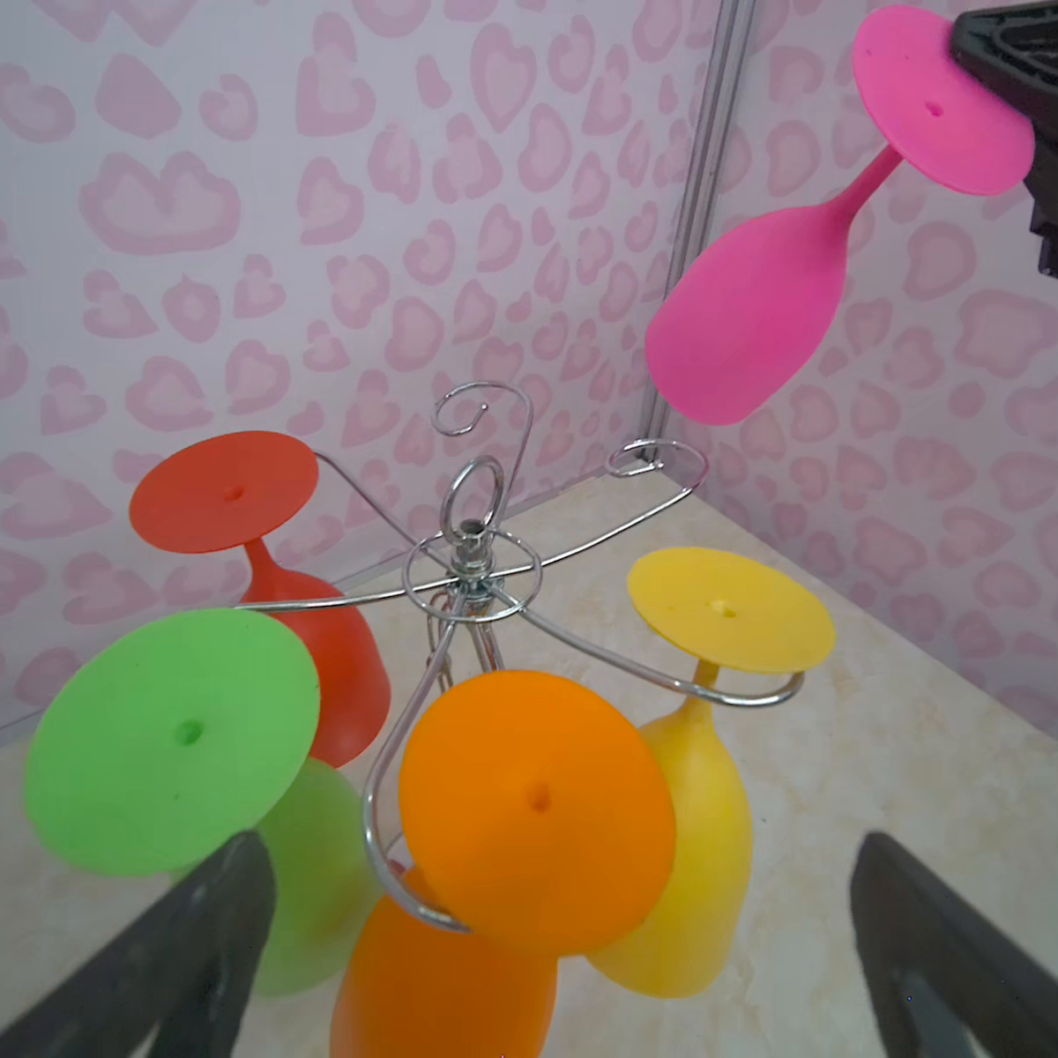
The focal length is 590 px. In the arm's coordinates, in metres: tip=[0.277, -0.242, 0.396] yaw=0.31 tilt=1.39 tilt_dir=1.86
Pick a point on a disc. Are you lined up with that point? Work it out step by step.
Disc: at (174, 736)
Going straight down, the gripper lands: below the picture
Gap right in the picture ≈ -0.103 m
Gap up in the picture ≈ 0.061 m
Picture right, in the arm's axes = (cos(yaw), sin(yaw)) = (cos(0.31), sin(0.31)) = (0.952, 0.305)
Picture up, in the arm's axes = (-sin(yaw), cos(yaw)) = (-0.305, 0.952)
Move = gap right × picture right + gap up × picture up = -0.103 × (0.952, 0.305) + 0.061 × (-0.305, 0.952) = (-0.117, 0.027) m
Target = tip + move = (0.277, -0.242) + (-0.117, 0.027) = (0.160, -0.215) m
Distance to move = √((-0.117)² + 0.027²) = 0.120 m
Lined up (within 0.02 m)? 0.120 ≥ 0.02, so no
